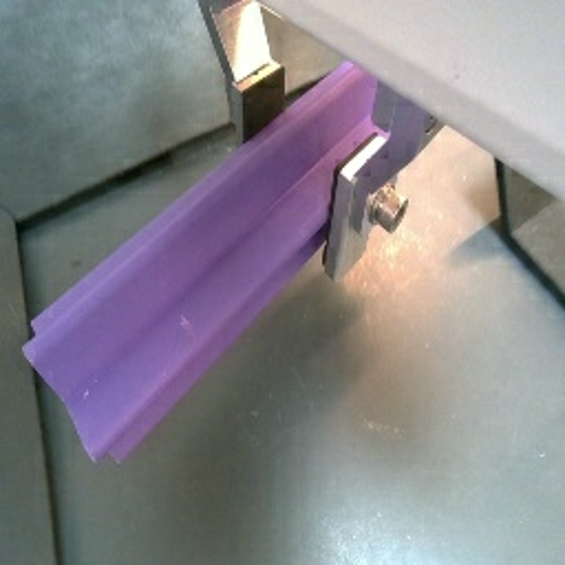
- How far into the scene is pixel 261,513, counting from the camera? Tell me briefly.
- That's 0.142 m.
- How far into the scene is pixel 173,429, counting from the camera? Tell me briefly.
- That's 0.157 m.
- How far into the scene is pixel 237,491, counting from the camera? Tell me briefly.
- That's 0.145 m.
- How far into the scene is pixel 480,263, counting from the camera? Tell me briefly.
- That's 0.194 m.
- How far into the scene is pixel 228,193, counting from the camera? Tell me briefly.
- That's 0.127 m.
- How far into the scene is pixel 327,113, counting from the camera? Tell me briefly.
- That's 0.152 m.
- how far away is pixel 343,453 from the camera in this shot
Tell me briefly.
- 0.151 m or so.
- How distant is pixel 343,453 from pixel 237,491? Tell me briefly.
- The distance is about 0.047 m.
